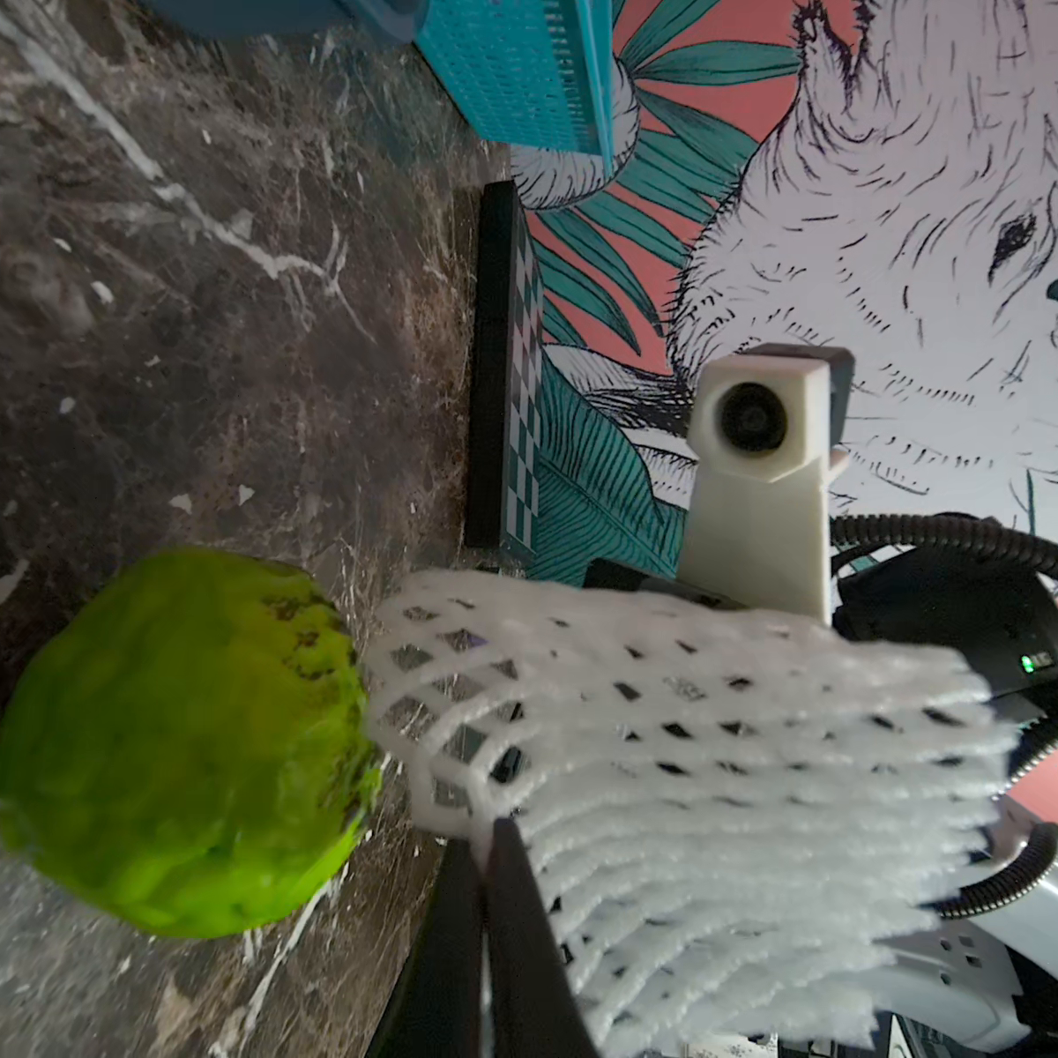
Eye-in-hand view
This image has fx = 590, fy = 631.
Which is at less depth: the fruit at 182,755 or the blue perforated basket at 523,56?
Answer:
the fruit
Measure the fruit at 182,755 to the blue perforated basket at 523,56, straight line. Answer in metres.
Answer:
about 0.359 m
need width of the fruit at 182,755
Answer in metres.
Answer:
about 0.068 m
